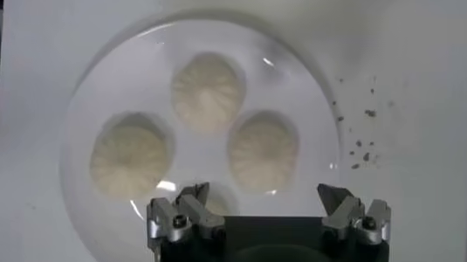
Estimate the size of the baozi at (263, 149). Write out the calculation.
Actual size ~ 9.2 cm
Opposite edges: (263, 115), (263, 192)
Size in the image = 192 - 115 = 77 px
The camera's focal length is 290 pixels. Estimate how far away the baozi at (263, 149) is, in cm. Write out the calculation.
Depth = focal length * actual size / size in the image = 290 * 9.2 / 77 = 34.6 cm
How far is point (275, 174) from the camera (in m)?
0.345
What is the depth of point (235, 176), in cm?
34.2
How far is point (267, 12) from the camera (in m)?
0.347
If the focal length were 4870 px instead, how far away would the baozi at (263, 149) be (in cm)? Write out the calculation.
Depth = focal length * actual size / size in the image = 4870 * 9.2 / 77 = 581.9 cm
